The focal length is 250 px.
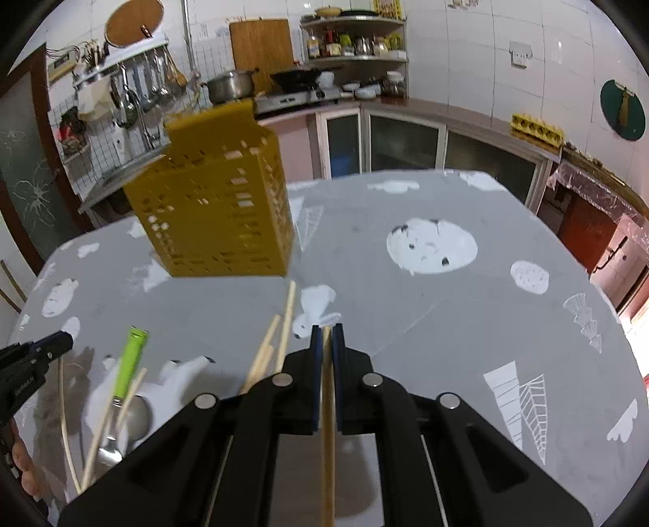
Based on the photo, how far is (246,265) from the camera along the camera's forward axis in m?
0.247

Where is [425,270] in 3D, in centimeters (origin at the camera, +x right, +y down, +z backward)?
(10.1, 0.5, -23.8)

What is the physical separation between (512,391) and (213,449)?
0.204 metres

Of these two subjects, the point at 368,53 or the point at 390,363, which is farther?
the point at 368,53

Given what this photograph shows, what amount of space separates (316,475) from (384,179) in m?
0.388

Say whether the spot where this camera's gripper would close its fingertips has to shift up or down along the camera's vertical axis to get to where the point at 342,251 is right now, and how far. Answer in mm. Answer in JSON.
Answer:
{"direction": "up", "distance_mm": 53}

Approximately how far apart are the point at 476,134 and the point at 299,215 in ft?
3.261

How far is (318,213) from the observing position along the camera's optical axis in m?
0.320

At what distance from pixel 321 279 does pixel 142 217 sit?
0.652ft

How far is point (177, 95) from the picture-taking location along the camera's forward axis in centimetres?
98.9

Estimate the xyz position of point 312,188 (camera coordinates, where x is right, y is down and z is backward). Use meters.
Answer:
(-0.020, -0.118, -0.367)

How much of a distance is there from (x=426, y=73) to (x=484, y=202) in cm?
161.5

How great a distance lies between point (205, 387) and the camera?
167 mm

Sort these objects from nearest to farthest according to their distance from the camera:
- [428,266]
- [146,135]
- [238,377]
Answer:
[238,377] → [428,266] → [146,135]

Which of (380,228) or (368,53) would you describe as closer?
(380,228)

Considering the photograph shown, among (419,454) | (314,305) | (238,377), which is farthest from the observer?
(314,305)

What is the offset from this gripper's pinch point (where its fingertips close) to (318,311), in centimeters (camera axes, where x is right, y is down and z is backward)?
(-0.7, 0.3, -8.7)

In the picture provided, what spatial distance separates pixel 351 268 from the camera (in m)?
0.250

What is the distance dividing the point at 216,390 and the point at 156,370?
0.230 ft

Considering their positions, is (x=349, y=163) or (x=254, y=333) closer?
(x=254, y=333)

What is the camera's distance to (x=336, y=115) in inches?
47.04

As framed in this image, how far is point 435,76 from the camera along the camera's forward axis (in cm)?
121.8

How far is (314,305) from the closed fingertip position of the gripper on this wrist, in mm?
92

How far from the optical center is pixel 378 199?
0.335 meters

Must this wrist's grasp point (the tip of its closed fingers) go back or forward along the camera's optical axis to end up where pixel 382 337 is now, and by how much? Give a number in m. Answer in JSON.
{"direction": "forward", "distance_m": 0.062}

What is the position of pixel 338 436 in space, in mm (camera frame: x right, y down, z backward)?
(9, 113, -138)

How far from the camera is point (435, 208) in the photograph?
0.316 meters
